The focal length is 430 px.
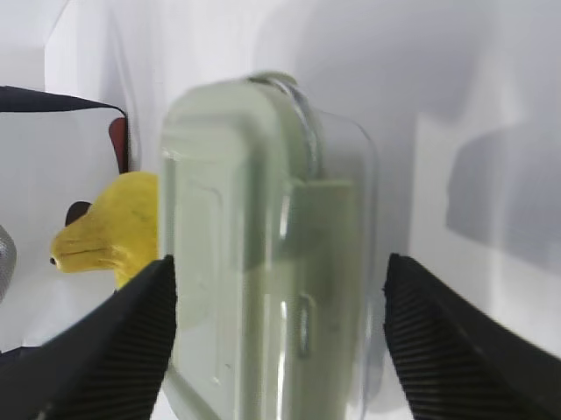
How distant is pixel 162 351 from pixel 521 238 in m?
0.11

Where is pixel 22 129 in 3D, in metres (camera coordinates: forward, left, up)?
(0.381, 0.229, 0.057)

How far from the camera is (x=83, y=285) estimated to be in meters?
0.38

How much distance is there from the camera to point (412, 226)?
0.17 m

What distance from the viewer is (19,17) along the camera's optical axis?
683 millimetres

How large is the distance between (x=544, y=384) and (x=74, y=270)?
0.27 metres

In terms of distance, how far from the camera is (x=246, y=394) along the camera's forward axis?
0.14 meters

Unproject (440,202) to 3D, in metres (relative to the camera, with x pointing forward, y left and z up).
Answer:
(0.161, -0.059, -0.003)

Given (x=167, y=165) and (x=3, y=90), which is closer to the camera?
(x=167, y=165)

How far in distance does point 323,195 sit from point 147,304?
0.06 m

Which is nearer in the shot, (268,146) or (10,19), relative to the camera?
(268,146)

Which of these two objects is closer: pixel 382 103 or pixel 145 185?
pixel 382 103

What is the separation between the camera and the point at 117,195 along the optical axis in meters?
0.29

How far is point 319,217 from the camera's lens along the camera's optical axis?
0.405ft

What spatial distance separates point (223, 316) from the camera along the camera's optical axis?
0.14m

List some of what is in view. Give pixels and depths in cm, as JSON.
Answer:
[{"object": "yellow fruit", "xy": [115, 231], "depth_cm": 27.6}, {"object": "box", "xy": [264, 175], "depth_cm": 12.8}]

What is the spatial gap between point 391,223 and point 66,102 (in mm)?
357

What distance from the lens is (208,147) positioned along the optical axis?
0.15 m
